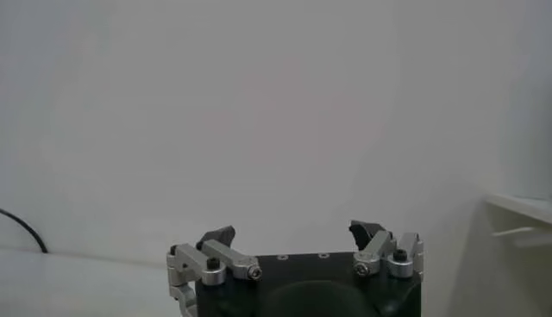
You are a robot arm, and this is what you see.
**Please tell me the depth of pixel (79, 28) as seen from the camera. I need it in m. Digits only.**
0.510

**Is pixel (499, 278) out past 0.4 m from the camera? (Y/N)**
Y.

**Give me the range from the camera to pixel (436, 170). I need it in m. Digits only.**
0.508

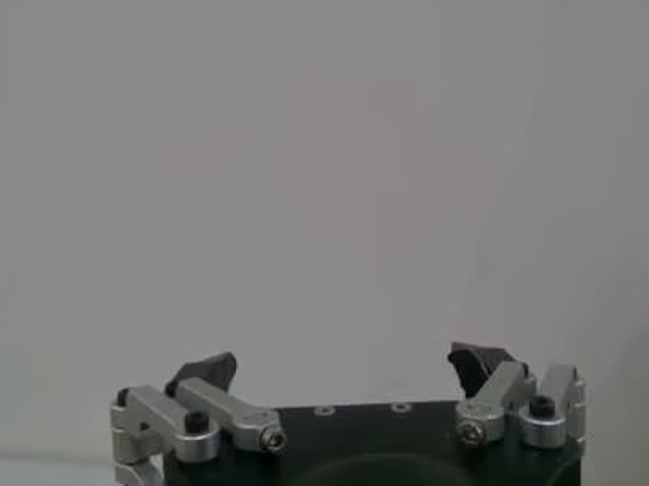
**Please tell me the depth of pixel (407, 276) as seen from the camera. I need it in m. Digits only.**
0.523

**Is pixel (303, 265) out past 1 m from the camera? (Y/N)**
N.

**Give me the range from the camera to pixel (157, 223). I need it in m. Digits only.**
0.525

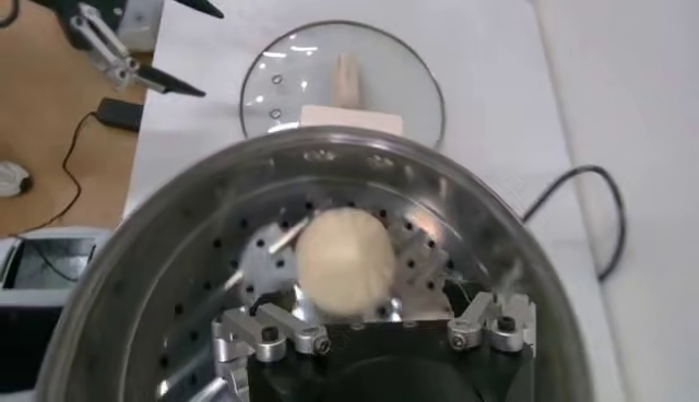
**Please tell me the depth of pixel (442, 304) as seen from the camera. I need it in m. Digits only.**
0.282

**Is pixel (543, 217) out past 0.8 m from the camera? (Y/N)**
N.

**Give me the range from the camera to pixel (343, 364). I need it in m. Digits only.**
0.137

